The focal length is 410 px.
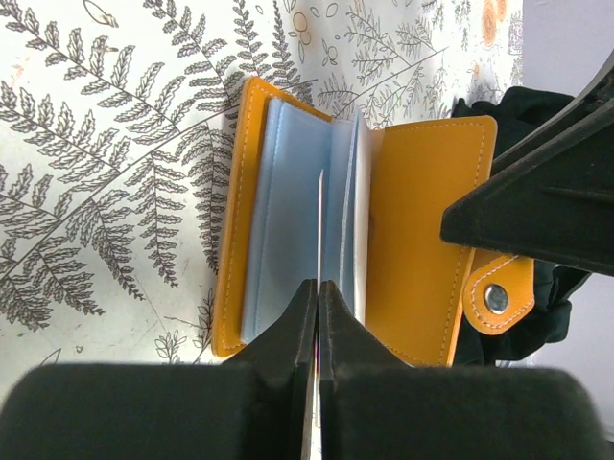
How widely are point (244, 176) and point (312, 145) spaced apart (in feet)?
0.11

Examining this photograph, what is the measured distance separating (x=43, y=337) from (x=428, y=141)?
0.15 m

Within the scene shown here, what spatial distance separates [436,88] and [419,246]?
0.16 meters

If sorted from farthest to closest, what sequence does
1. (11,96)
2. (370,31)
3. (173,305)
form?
(370,31)
(173,305)
(11,96)

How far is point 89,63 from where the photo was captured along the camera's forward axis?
0.12 meters

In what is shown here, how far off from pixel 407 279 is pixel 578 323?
56.9cm

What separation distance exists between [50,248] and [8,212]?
0.01m

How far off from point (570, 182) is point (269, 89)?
0.11 meters

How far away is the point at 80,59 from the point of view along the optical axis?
0.375 feet

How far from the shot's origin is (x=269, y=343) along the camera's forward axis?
8.7 cm

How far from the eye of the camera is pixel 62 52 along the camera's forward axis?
0.11 m

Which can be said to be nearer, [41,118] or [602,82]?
[41,118]

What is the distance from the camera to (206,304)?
6.10 inches

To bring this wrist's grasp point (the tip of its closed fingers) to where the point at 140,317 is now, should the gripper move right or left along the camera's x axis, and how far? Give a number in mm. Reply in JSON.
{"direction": "left", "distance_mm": 58}

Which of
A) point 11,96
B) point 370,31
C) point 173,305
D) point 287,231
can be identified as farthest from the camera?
point 370,31

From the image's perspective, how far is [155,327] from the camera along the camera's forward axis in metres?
0.14

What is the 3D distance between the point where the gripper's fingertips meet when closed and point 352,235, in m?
0.03

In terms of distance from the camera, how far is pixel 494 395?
31 millimetres

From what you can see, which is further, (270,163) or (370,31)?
(370,31)

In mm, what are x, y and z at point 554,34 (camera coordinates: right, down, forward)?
(278, -220, 448)

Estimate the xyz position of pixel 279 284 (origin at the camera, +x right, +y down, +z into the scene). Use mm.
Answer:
(-10, 21, 163)

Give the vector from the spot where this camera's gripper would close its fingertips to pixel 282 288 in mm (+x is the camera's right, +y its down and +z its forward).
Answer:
(-14, 3, 15)

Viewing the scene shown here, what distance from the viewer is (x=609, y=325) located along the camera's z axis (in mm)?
563

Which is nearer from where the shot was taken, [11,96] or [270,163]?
[11,96]

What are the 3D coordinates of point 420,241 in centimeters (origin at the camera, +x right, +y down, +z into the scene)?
(4.7, 0.5, 16.7)

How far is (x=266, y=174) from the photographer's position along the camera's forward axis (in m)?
0.16

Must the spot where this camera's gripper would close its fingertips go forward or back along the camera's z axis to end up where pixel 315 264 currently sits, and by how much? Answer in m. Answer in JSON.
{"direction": "forward", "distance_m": 0.023}
